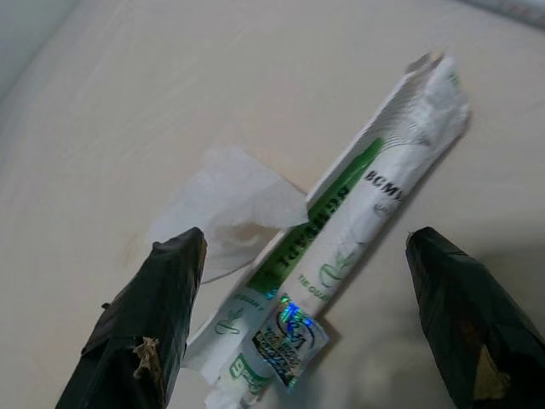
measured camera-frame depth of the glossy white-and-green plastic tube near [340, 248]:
11 cm
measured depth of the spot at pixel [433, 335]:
8 cm
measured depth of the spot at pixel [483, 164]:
11 cm
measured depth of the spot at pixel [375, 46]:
14 cm
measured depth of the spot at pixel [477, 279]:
7 cm
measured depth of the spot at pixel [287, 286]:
12 cm
